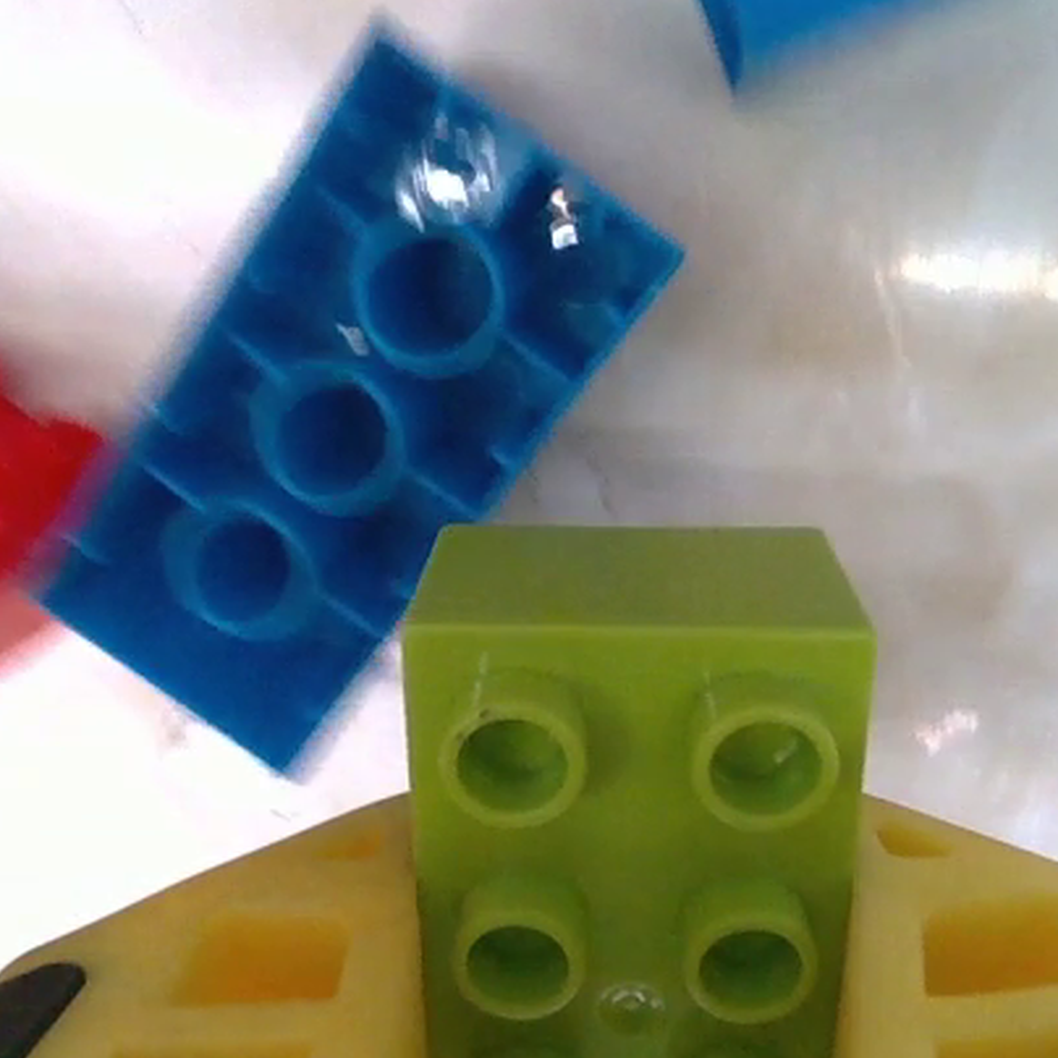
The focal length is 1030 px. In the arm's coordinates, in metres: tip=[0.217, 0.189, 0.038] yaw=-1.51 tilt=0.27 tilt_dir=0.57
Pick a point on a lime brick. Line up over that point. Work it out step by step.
Lime brick: at (640, 700)
Going straight down, the gripper lands at: (591, 853)
Gap right in the image ≈ 0.007 m
Gap up in the image ≈ 0.028 m
Image right, in the arm's axes = (cos(yaw), sin(yaw)) = (cos(-1.51), sin(-1.51)) = (0.061, -0.998)
Image up, in the arm's axes = (-sin(yaw), cos(yaw)) = (0.998, 0.061)
Move = gap right × image right + gap up × image up = 0.007 × (0.061, -0.998) + 0.028 × (0.998, 0.061) = (0.028, -0.005) m
Target = tip + move = (0.217, 0.189) + (0.028, -0.005) = (0.245, 0.184) m
Distance to move = √(0.028² + (-0.005)²) = 0.028 m
Lined up before moving (within 0.02 m)? 0.028 ≥ 0.02, so no
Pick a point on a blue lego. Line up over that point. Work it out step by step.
Blue lego: at (441, 281)
Going straight down, the gripper lands at: (591, 853)
Gap right in the image ≈ -0.015 m
Gap up in the image ≈ 0.051 m
Image right, in the arm's axes = (cos(yaw), sin(yaw)) = (cos(-1.51), sin(-1.51)) = (0.061, -0.998)
Image up, in the arm's axes = (-sin(yaw), cos(yaw)) = (0.998, 0.061)
Move = gap right × image right + gap up × image up = -0.015 × (0.061, -0.998) + 0.051 × (0.998, 0.061) = (0.050, 0.018) m
Target = tip + move = (0.217, 0.189) + (0.050, 0.018) = (0.267, 0.207) m
Distance to move = √(0.050² + 0.018²) = 0.053 m
Lined up before moving (within 0.02 m)? 0.053 ≥ 0.02, so no
